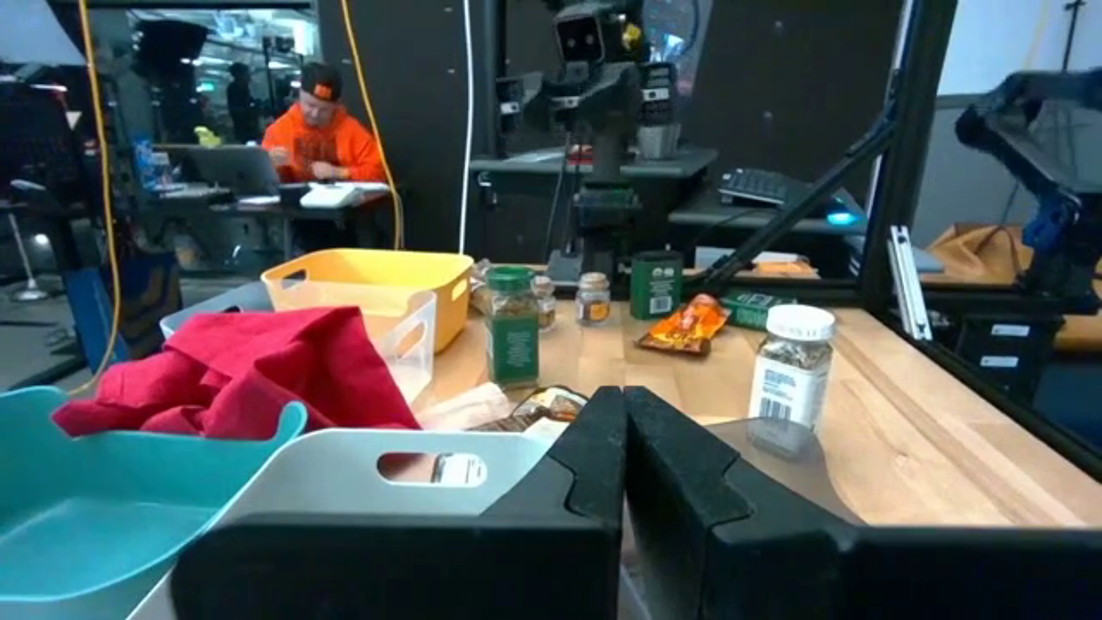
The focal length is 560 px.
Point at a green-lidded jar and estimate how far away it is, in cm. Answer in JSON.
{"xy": [513, 307], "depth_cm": 51.0}
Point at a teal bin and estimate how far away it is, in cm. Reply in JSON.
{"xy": [112, 496], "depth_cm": 34.8}
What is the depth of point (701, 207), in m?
1.086
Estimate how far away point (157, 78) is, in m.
3.124
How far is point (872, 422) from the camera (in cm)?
46.4
